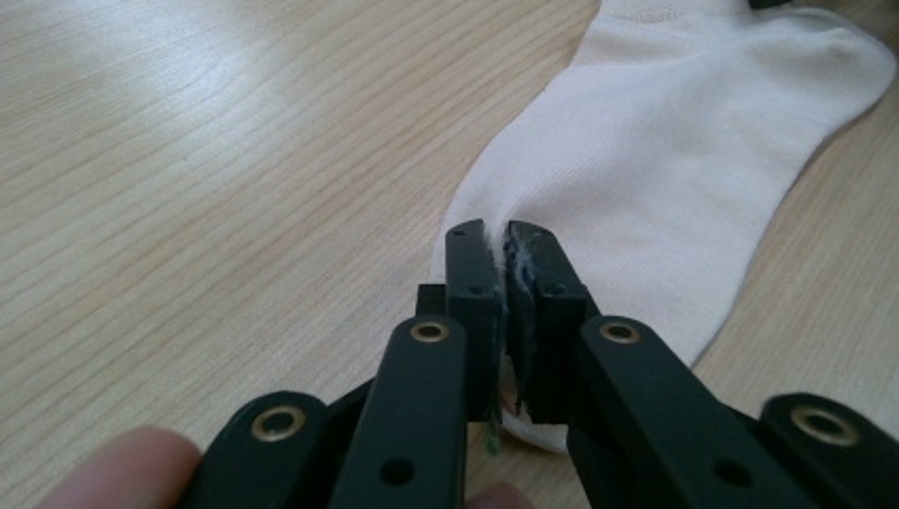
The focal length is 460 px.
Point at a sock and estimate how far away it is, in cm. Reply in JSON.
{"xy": [647, 162], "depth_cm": 12.2}
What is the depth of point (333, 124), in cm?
14.1
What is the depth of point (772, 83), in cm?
15.2
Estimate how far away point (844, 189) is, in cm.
13.5
